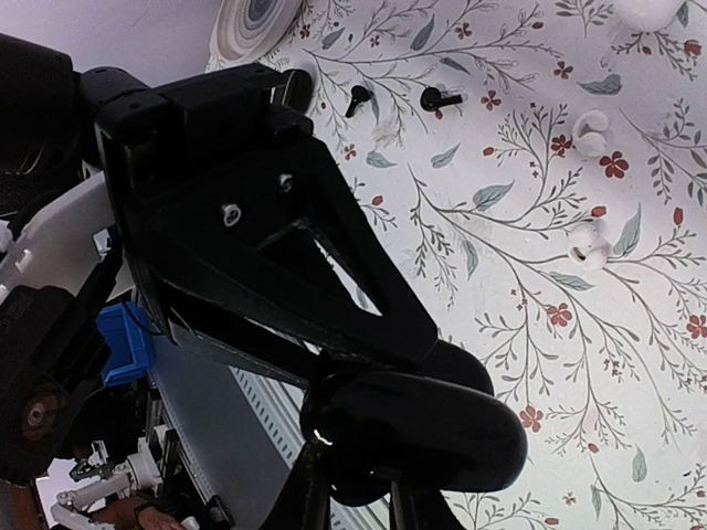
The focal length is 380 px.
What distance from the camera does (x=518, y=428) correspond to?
3.12 inches

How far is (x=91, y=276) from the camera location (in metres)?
0.096

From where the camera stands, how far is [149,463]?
0.853 metres

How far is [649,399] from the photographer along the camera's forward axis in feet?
0.541

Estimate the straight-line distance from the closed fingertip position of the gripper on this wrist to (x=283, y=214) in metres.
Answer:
0.074

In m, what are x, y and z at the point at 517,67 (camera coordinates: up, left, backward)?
(0.129, -0.108, -0.211)

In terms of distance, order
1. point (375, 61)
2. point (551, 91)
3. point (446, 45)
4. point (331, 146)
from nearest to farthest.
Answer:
point (551, 91) → point (446, 45) → point (375, 61) → point (331, 146)

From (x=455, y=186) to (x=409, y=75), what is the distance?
9.9 cm

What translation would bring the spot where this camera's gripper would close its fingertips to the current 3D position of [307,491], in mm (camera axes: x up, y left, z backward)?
(5, 11, 26)

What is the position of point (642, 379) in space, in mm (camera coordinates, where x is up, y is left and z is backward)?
(-68, -168, -169)

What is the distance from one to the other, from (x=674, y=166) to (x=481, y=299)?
152 mm

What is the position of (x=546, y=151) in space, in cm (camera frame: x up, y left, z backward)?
(6.9, -11.8, -20.6)

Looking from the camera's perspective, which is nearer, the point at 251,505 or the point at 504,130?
the point at 504,130

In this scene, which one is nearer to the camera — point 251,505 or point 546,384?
point 546,384

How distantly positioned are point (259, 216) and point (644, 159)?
0.205m

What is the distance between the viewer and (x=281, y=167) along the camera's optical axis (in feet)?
0.356

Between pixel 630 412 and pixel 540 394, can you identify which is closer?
pixel 630 412

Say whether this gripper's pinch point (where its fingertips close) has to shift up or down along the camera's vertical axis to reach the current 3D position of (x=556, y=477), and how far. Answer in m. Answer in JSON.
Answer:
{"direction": "down", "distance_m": 0.094}

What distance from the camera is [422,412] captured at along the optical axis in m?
0.078

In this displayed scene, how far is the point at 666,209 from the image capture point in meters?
0.158

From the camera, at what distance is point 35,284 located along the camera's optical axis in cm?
8.3

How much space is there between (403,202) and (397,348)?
0.673ft

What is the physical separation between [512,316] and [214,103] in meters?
0.210

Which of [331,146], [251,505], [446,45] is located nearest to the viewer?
[446,45]

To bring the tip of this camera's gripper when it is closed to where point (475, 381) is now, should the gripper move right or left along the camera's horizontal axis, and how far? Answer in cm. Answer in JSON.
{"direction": "right", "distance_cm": 3.2}

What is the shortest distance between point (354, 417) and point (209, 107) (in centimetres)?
8.6

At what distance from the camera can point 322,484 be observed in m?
0.074
